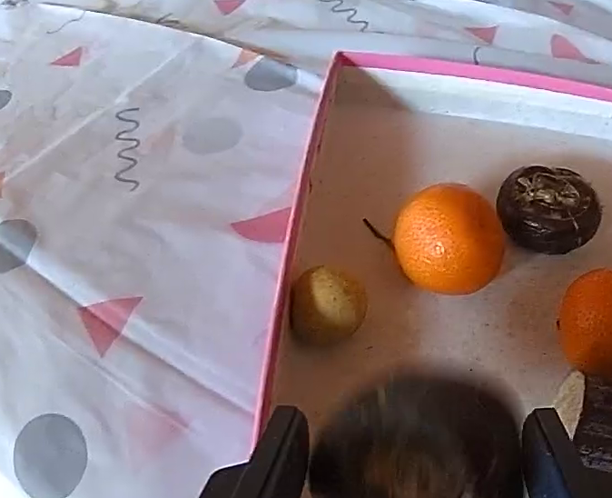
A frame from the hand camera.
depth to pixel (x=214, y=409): 176 millimetres
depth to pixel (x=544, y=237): 206 millimetres
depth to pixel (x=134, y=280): 211 millimetres
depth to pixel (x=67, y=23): 376 millimetres
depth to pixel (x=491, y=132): 273 millimetres
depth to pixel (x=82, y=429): 171 millimetres
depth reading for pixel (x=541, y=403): 172 millimetres
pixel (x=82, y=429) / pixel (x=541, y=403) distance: 156 millimetres
